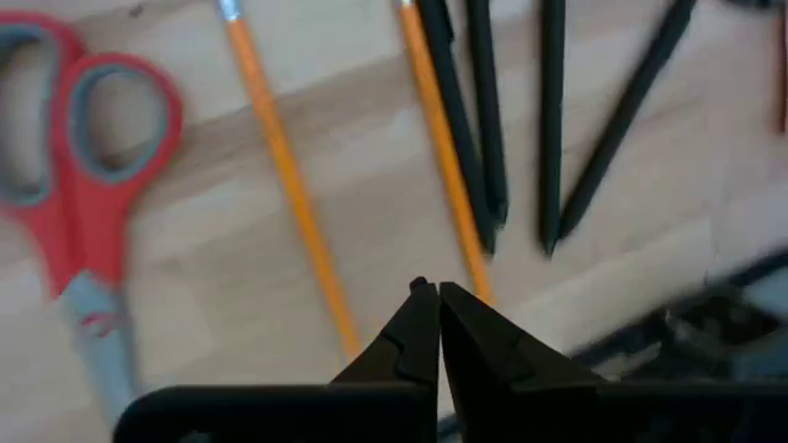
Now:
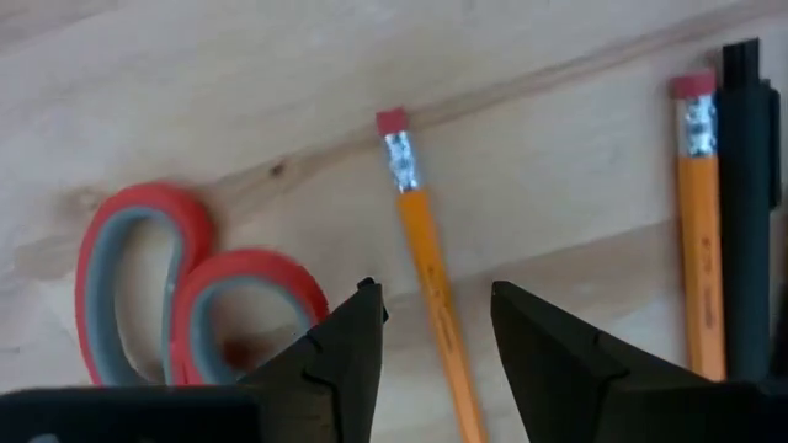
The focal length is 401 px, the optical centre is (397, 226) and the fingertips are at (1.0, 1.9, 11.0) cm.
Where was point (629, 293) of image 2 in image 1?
[389, 103]
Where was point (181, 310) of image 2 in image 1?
[57, 106]
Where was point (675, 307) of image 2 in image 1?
[419, 112]
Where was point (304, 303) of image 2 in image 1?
[165, 104]
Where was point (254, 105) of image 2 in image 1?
out of view
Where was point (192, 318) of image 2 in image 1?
[68, 112]
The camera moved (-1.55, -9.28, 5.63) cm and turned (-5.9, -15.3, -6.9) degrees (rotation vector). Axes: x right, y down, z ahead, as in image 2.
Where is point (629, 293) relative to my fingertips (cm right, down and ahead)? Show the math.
Match in image 1: (389, 103)
Lens distortion: small
Corrected for the turn = (389, 103) rotated by (5.9, 15.3, 6.9) degrees = (519, 57)
Shift in y = 57 - 293 = -236 px
Pixels from centre = 57 - 226 = -169 px
Depth = (focal length · move down - pixels from centre · move ahead) / shift = (401 · (-9.28) - (-169) · 5.63) / (-236) = (-3721.28 - (-951.47)) / (-236) = -2769.81 / (-236) = 11.7 cm
Right of the camera = (x - centre x) · depth / focal length = (629 - 397) · 11.7 / 401 = 6.8 cm
Down from the camera = (y - centre y) · depth / focal length = (293 - 226) · 11.7 / 401 = 2.0 cm
Offset = (right, down, depth) - fingertips = (6.8, 2.0, 11.7) - (1.0, 1.9, 11.0) = (5.8, 0.1, 0.7) cm
Between the fingers? no
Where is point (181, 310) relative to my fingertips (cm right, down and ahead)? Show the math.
Match in image 1: (57, 106)
Lens distortion: small
Corrected for the turn = (57, 106) rotated by (5.9, 15.3, 6.9) degrees = (217, 53)
Shift in y = 53 - 310 = -257 px
Pixels from centre = 53 - 226 = -173 px
Depth = (focal length · move down - pixels from centre · move ahead) / shift = (401 · (-9.28) - (-173) · 5.63) / (-257) = (-3721.28 - (-973.99)) / (-257) = -2747.29 / (-257) = 10.7 cm
Right of the camera = (x - centre x) · depth / focal length = (181 - 397) · 10.7 / 401 = -5.8 cm
Down from the camera = (y - centre y) · depth / focal length = (310 - 226) · 10.7 / 401 = 2.2 cm
Offset = (right, down, depth) - fingertips = (-5.8, 2.2, 10.7) - (1.0, 1.9, 11.0) = (-6.8, 0.3, -0.3) cm
Between the fingers? no
